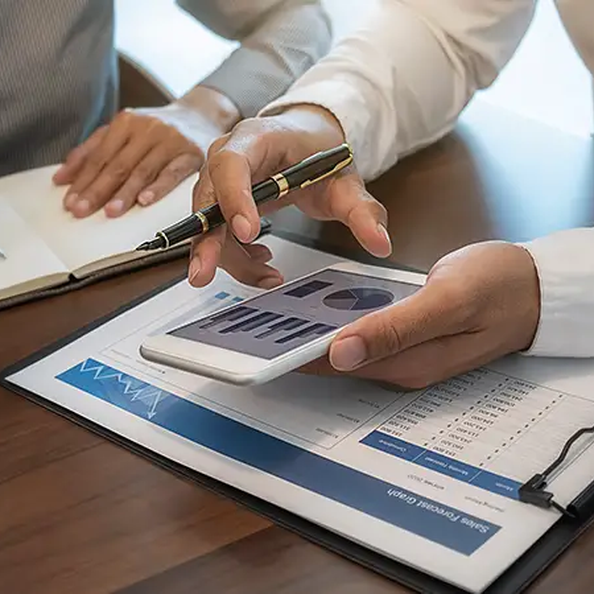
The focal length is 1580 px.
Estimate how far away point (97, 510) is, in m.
0.697
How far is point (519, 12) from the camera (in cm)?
97.9
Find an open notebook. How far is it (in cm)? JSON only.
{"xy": [20, 240], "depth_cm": 90.7}
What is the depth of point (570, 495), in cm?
66.8
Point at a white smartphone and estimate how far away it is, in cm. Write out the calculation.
Position in the image: (280, 324)
Endpoints: (151, 361), (425, 276)
Span in pixels = sqrt((425 - 151)**2 + (361 - 276)**2) = 287 px
Actual span ~ 13.3 cm
Depth = focal length * actual span / span in pixels = 1580 * 13.3 / 287 = 73.2 cm
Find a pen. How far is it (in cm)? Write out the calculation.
Position in the image: (259, 194)
Endpoints: (137, 250), (351, 152)
Span in pixels = sqrt((351 - 137)**2 + (250 - 152)**2) = 235 px
Actual span ~ 12.1 cm
Depth = focal length * actual span / span in pixels = 1580 * 12.1 / 235 = 81.4 cm
